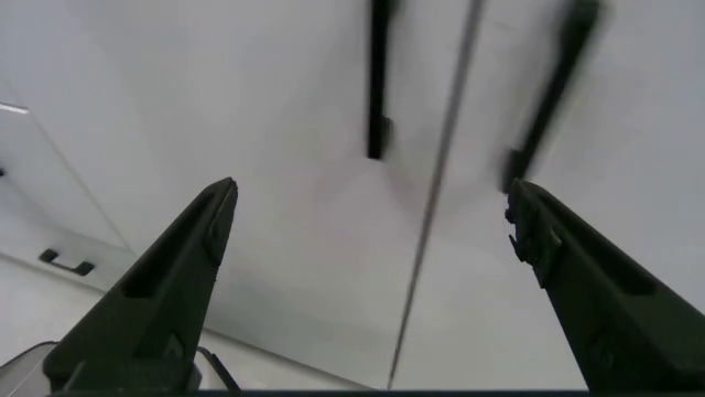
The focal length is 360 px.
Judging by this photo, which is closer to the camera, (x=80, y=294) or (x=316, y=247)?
(x=316, y=247)

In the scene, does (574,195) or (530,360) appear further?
(530,360)

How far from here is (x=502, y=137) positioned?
0.216 m

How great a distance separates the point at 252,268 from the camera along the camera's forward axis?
0.421 m

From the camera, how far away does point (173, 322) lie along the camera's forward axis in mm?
77

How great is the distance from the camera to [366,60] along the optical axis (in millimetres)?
210

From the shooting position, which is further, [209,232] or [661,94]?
[661,94]

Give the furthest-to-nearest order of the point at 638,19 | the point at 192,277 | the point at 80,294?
1. the point at 80,294
2. the point at 638,19
3. the point at 192,277

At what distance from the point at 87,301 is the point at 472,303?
2.743 ft

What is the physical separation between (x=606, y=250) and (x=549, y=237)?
14 mm

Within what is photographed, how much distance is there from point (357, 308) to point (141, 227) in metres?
0.284

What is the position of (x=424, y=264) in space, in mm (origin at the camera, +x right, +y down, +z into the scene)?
(67, 59, 321)

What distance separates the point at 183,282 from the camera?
3.24 inches

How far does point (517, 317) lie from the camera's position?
1.081 feet

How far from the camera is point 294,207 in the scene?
0.322m

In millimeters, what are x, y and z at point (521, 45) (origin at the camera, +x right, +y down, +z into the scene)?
(86, -76, 179)

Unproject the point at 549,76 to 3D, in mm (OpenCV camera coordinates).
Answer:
(103, -63, 184)

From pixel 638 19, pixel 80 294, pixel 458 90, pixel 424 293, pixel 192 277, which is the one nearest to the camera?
pixel 192 277

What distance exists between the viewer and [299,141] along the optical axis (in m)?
0.268

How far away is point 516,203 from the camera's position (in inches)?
4.67

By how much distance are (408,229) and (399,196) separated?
3.6 cm

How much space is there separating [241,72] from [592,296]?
0.758 feet

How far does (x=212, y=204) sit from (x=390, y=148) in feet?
0.536
